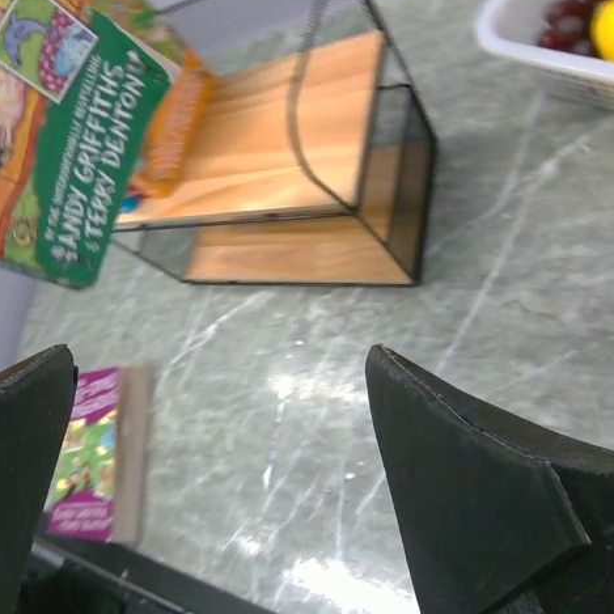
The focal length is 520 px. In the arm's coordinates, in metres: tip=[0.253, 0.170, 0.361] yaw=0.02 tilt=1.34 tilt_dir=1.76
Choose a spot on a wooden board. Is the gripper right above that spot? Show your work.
Wooden board: at (242, 169)
Going straight down, the gripper lands at: (482, 464)
Offset right in the image ≈ -0.114 m
Offset up in the image ≈ 0.230 m
Image right, in the arm's axes = (cos(yaw), sin(yaw)) = (cos(0.02), sin(0.02)) = (1.000, 0.020)
Image up, in the arm's axes = (-sin(yaw), cos(yaw)) = (-0.020, 1.000)
Move = offset right × image right + offset up × image up = -0.114 × (1.000, 0.020) + 0.230 × (-0.020, 1.000) = (-0.119, 0.228) m
Goal = tip + move = (0.253, 0.170) + (-0.119, 0.228) = (0.134, 0.398) m
Distance to move = √((-0.119)² + 0.228²) = 0.257 m
Lined up (within 0.02 m)? 0.257 ≥ 0.02, so no
